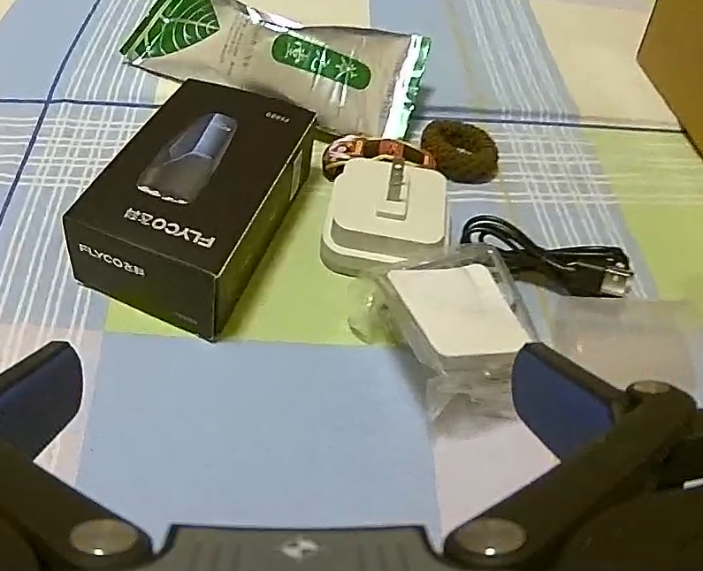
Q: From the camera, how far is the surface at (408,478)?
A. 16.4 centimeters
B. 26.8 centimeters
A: B
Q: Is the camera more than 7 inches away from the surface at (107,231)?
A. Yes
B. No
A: A
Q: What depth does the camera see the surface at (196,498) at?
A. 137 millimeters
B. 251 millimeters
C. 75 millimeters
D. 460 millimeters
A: B
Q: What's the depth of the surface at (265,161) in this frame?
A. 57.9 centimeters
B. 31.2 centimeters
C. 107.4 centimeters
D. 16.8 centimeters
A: B
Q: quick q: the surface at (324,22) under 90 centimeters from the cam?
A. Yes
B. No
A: A
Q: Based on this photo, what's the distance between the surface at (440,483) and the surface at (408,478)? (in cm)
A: 1.4 centimeters
